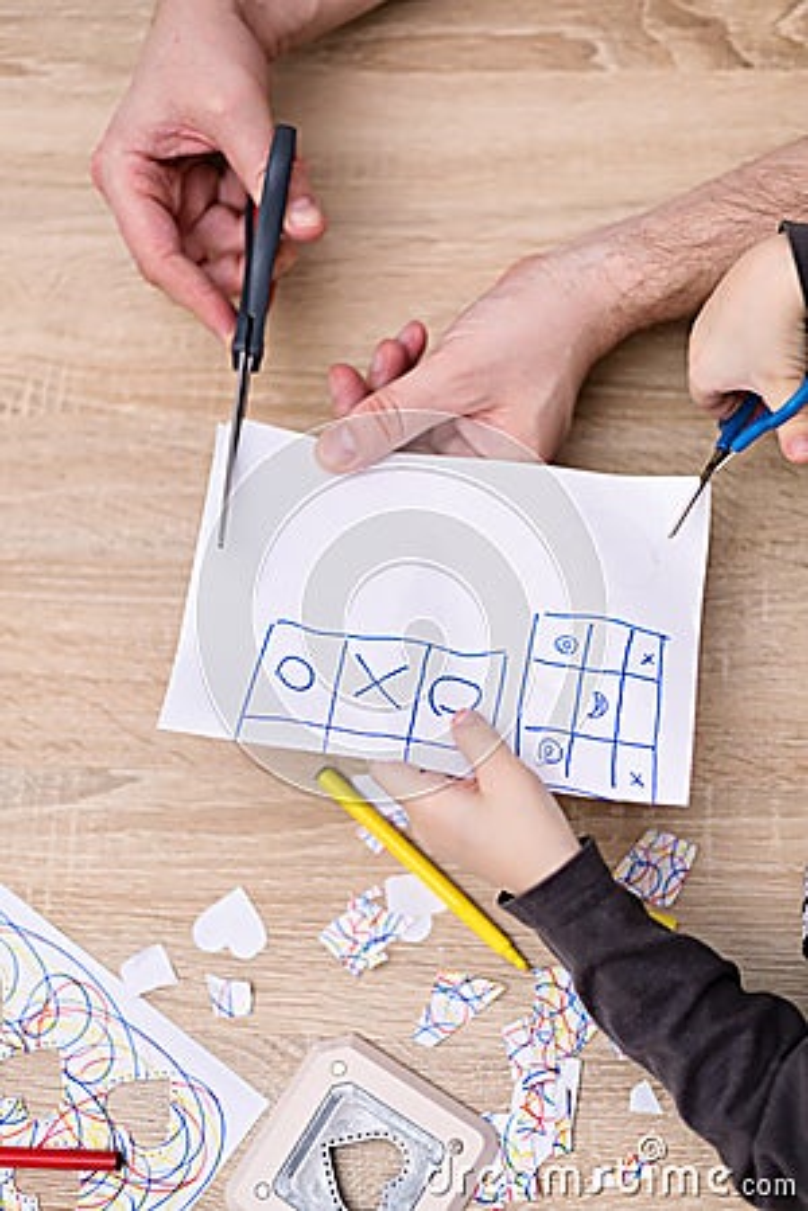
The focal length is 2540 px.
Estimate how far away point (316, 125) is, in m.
1.196
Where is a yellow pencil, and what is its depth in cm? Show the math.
Pixel: (418, 865)
Edges: (321, 771), (529, 970)
Apparent span = √((529 - 321)² + (970 - 771)²) = 288 px
Actual span ≈ 11.9 cm
Distance = focal length × actual span / apparent span = 2540 × 11.9 / 288 = 105.0 cm
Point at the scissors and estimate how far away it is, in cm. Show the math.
Pixel: (257, 294)
Edges: (219, 542), (284, 127)
Apparent span = √((284 - 219)² + (542 - 127)²) = 420 px
Actual span ≈ 18.3 cm
Distance = focal length × actual span / apparent span = 2540 × 18.3 / 420 = 110.7 cm
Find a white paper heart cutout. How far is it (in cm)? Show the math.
Pixel: (232, 927)
Edges: (195, 924), (265, 929)
Apparent span = √((265 - 195)² + (929 - 924)²) = 70 px
Actual span ≈ 2.9 cm
Distance = focal length × actual span / apparent span = 2540 × 2.9 / 70 = 105.2 cm
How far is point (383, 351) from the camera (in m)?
1.132
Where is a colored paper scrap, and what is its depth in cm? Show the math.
Pixel: (364, 932)
Edges: (340, 962), (386, 908)
Apparent span = √((386 - 340)² + (962 - 908)²) = 71 px
Actual span ≈ 2.9 cm
Distance = focal length × actual span / apparent span = 2540 × 2.9 / 71 = 103.7 cm
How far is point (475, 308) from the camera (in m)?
1.143
